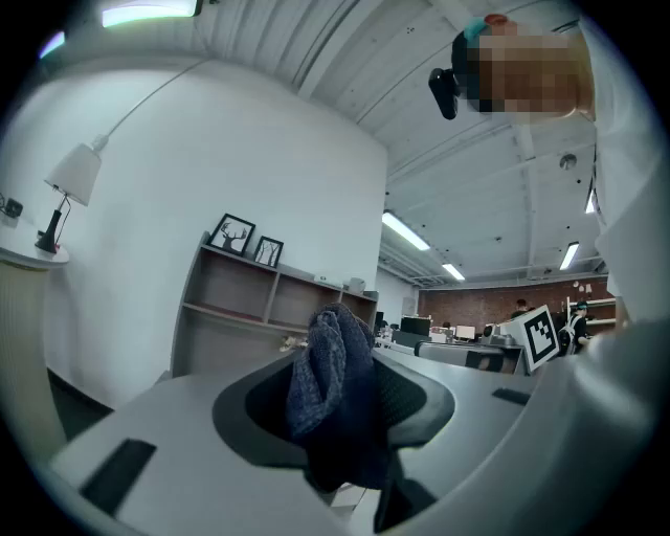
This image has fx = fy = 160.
- Pick the nearer of the spot at pixel 365,312 and the spot at pixel 385,300. Answer in a sentence.
- Depth-wise, of the spot at pixel 365,312 and the spot at pixel 385,300, the nearer is the spot at pixel 365,312.
- Pick the nearer of the spot at pixel 474,213 and the spot at pixel 406,265. Answer in a sentence.
- Depth-wise, of the spot at pixel 474,213 and the spot at pixel 406,265, the nearer is the spot at pixel 474,213.
- Pick the nearer of the spot at pixel 367,271 and the spot at pixel 436,172. Answer in a sentence.
- Depth-wise, of the spot at pixel 367,271 and the spot at pixel 436,172, the nearer is the spot at pixel 367,271.
- Guess how far the spot at pixel 262,143 is from the lens. Answer in a sentence.
- The depth of the spot at pixel 262,143 is 0.75 m.
